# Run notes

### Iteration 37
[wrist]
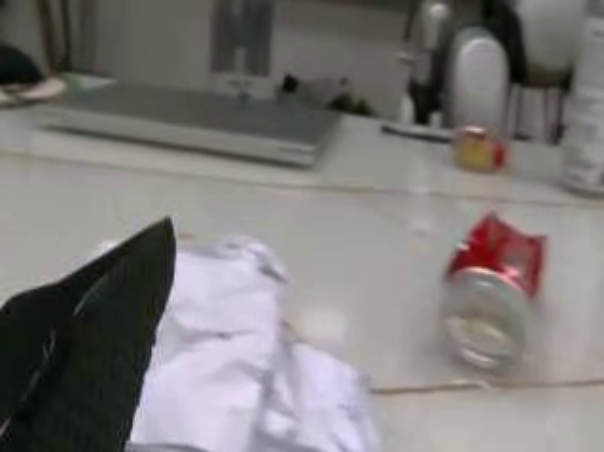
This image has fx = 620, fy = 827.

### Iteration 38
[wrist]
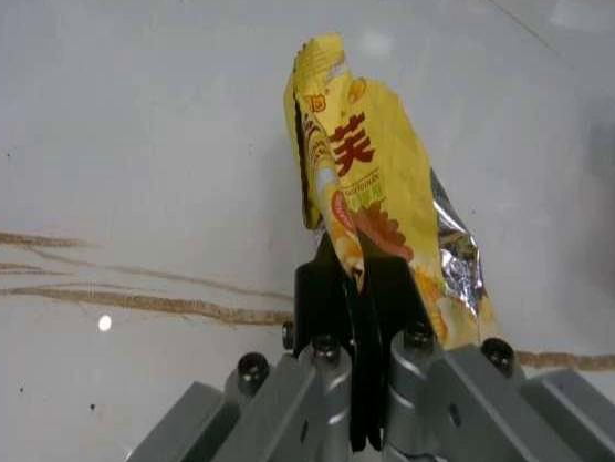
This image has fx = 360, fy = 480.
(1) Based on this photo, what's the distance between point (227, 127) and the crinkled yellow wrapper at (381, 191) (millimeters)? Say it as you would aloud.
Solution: ninety-two millimetres
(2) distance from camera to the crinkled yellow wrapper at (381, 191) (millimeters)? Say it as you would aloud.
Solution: one hundred thirty-four millimetres
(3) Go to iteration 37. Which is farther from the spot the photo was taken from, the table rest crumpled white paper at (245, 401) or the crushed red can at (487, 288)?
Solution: the crushed red can
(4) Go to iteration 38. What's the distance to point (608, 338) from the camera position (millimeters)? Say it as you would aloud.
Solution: one hundred thirty-five millimetres
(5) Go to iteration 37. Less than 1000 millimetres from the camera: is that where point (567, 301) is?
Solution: yes
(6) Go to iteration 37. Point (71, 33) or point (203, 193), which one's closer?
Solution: point (203, 193)
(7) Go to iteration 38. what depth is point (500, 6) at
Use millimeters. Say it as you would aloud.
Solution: two hundred eighty millimetres
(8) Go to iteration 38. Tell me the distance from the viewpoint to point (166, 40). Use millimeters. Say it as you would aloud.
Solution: two hundred thirty millimetres
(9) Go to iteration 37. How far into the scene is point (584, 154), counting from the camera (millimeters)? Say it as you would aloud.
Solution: five hundred ninety-nine millimetres
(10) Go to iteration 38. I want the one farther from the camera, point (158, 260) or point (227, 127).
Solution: point (227, 127)
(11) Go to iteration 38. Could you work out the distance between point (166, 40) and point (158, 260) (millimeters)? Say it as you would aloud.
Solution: one hundred thirty-six millimetres
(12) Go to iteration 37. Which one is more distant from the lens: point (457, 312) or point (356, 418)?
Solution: point (457, 312)
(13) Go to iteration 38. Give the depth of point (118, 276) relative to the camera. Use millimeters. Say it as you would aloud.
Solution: one hundred thirty-eight millimetres
